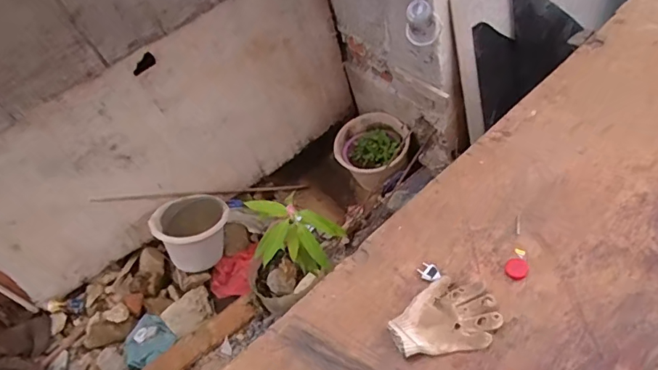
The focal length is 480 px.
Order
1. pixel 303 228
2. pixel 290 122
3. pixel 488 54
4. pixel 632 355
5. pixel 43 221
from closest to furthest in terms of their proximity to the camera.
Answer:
pixel 632 355
pixel 303 228
pixel 488 54
pixel 43 221
pixel 290 122

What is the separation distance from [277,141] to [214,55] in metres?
0.410

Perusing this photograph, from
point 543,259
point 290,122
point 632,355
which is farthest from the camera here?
point 290,122

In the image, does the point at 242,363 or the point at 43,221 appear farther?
the point at 43,221

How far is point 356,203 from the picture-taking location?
1.790 m

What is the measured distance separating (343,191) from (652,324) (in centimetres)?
119.6

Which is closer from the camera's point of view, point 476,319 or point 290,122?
point 476,319

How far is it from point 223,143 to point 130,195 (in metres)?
0.353

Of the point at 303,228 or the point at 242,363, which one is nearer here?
the point at 242,363

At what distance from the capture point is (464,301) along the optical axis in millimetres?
852

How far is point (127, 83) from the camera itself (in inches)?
54.74

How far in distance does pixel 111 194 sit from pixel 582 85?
1385 mm

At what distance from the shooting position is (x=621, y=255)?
0.829 meters

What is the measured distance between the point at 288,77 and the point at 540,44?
791mm

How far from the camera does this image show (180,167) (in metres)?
1.650

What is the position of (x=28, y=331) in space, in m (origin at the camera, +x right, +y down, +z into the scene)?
(-0.994, 0.487, 1.595)

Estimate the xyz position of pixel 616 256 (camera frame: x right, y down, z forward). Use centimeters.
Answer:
(49.5, 12.3, 82.9)

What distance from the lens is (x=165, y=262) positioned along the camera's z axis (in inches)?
68.68

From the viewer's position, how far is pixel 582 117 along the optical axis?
1.008m

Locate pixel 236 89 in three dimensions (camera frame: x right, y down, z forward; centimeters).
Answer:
(-30.3, -31.3, 157.9)

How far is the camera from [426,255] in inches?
36.65

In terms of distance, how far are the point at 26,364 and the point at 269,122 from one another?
1.112 metres

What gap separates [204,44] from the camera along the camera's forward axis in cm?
143.2
